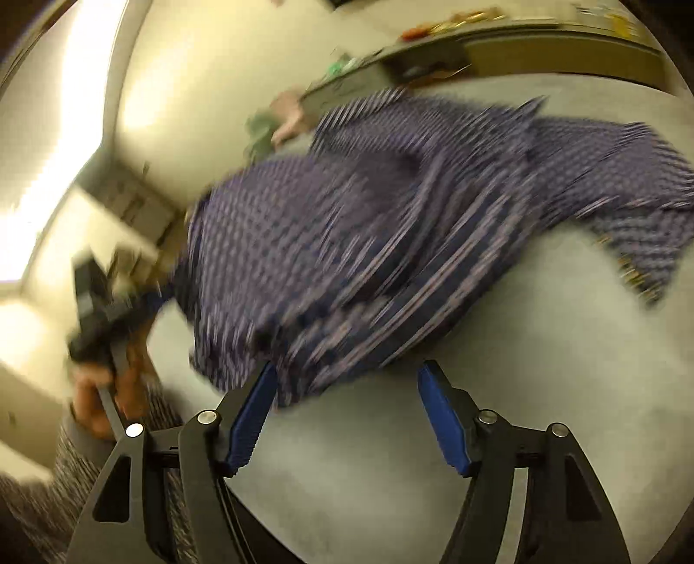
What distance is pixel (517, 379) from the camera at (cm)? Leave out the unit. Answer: 19.8
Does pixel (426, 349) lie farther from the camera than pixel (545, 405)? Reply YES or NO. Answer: YES
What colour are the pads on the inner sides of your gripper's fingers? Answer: Blue
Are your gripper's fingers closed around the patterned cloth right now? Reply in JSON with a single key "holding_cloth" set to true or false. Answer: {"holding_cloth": false}
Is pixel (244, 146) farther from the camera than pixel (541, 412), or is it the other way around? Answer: pixel (244, 146)
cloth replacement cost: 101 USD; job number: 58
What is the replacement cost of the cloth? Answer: 101 USD
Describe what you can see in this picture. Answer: A dark patterned cloth with striped edges lies crumpled on a pale table in front of an open two-fingered gripper, while a person's hand at the left holds another dark device near the cloth.
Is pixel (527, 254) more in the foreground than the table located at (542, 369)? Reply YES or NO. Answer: NO
